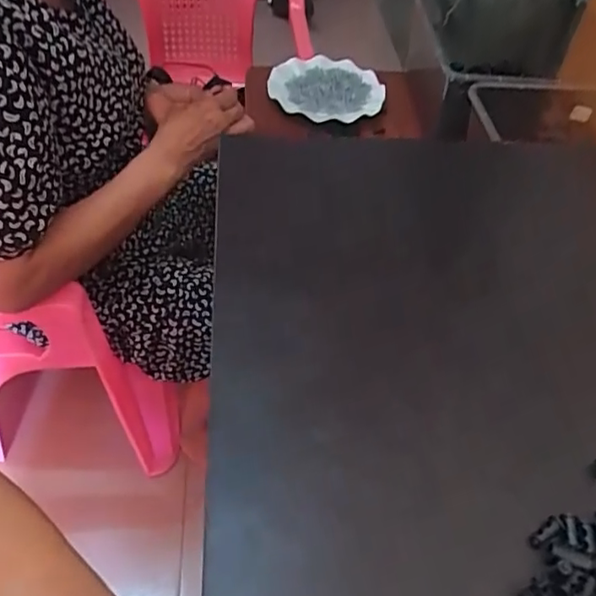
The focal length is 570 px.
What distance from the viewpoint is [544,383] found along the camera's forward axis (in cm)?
35.2

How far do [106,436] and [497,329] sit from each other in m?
1.007

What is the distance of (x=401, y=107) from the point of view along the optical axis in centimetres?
98.1

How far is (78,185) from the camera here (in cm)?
71.1

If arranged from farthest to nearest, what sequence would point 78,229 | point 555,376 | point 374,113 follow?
point 374,113 → point 78,229 → point 555,376

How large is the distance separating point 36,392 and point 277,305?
953 millimetres

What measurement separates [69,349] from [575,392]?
0.681 meters

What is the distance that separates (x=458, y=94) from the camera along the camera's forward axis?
83.6 centimetres

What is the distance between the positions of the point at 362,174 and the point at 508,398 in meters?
0.298

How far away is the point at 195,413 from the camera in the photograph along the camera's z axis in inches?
38.69

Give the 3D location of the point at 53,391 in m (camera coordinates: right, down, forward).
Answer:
(-0.487, 0.186, 1.142)

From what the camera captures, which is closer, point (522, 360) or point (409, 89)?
point (522, 360)

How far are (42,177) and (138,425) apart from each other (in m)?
0.537

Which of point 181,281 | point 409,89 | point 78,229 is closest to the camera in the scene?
point 78,229

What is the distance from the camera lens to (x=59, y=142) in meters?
0.636

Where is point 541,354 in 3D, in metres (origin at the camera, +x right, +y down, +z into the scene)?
(0.156, 0.036, 0.366)

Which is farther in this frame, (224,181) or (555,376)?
(224,181)

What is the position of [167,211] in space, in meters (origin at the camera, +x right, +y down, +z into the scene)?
(-0.209, -0.139, 0.919)

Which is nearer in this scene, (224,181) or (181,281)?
(224,181)

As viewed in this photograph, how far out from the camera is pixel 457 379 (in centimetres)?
35.0

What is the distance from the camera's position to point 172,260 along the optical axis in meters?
0.839

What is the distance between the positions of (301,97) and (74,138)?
41.5cm

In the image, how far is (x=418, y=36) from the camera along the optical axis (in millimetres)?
1063
